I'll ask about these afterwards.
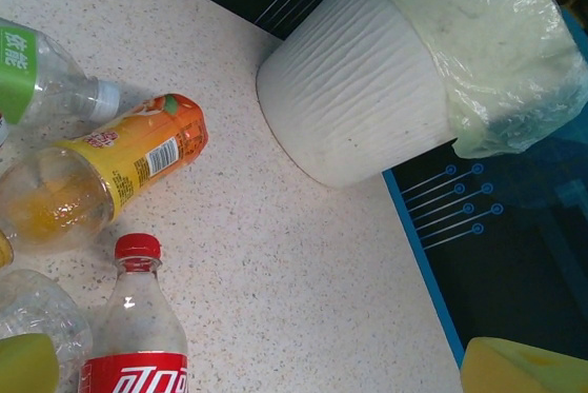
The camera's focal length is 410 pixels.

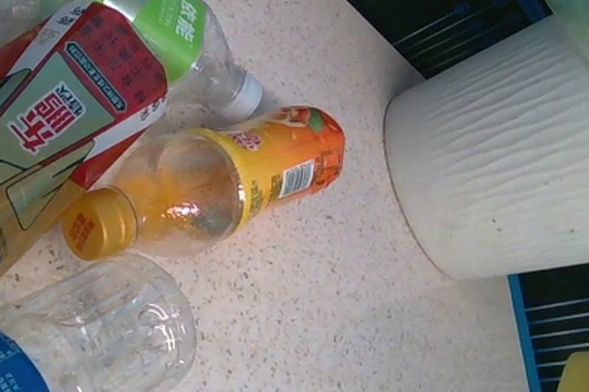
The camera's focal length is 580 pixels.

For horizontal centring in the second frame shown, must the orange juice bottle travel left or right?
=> Right.
